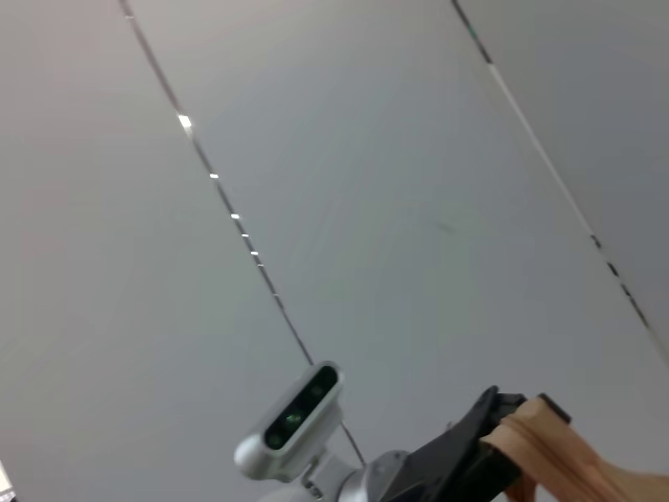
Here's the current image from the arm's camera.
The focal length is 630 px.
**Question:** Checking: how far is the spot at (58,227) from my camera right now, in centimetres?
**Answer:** I'd estimate 81.1 centimetres.

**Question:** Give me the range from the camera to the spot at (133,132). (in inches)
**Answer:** It's about 32.7 inches away.

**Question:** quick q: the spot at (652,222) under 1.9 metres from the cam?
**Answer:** yep

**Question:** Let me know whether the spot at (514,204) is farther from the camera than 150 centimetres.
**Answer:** nope

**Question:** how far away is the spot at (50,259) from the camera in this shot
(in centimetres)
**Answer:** It's 80.6 centimetres away.

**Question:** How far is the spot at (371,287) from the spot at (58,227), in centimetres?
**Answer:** Around 40.7 centimetres, point to point.

